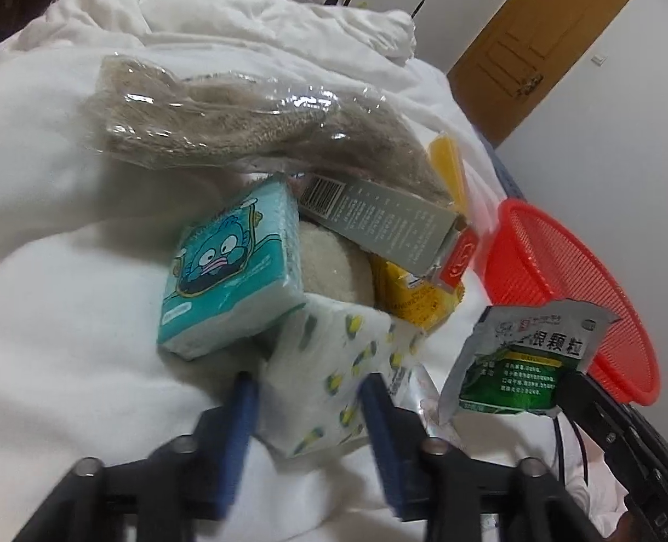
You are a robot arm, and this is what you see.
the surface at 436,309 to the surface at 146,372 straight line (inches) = 5.9
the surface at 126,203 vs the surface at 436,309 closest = surface at 126,203
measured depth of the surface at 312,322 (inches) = 3.9
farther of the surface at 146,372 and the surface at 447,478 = surface at 146,372
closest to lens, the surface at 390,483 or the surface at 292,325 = surface at 390,483
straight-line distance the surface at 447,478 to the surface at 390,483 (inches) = 0.6
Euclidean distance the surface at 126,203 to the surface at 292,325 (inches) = 3.7
